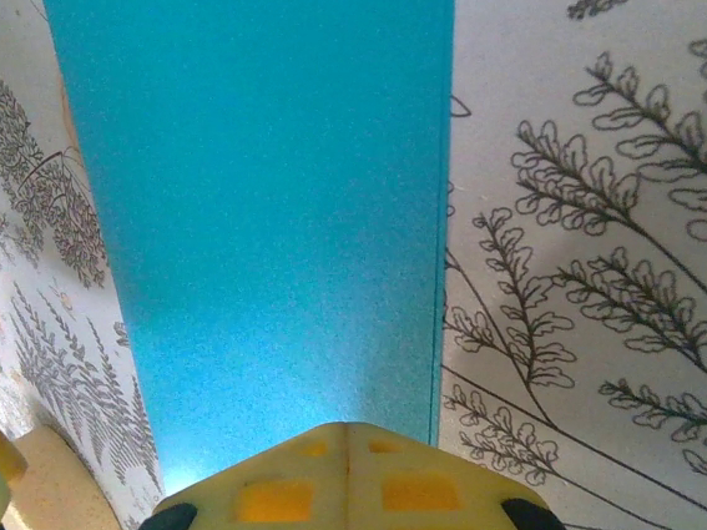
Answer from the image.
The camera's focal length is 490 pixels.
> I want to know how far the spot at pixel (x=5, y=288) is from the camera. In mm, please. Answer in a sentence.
The z-distance from the camera to the spot at pixel (x=5, y=288) is 229 millimetres.
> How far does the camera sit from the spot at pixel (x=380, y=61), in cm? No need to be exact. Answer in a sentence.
Measured from the camera, the spot at pixel (x=380, y=61) is 7 centimetres away.
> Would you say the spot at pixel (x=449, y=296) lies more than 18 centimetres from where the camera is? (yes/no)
No
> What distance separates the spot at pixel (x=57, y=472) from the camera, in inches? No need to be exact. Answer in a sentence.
From the viewpoint of this photo, the spot at pixel (x=57, y=472) is 10 inches away.
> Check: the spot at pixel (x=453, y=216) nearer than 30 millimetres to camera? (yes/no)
No
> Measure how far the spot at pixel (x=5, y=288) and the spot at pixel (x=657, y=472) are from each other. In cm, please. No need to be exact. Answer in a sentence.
The direct distance between the spot at pixel (x=5, y=288) and the spot at pixel (x=657, y=472) works out to 27 centimetres.
